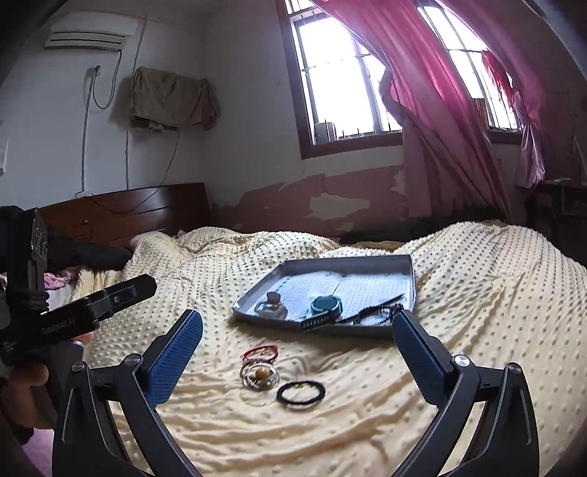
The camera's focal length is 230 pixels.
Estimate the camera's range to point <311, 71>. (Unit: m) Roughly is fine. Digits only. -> 1.26
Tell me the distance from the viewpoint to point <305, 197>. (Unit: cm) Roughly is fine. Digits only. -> 142
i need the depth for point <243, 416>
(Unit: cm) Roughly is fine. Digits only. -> 19
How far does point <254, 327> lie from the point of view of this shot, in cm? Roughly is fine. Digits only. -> 41
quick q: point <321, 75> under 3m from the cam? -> Yes.
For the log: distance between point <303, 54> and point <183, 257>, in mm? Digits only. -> 1599
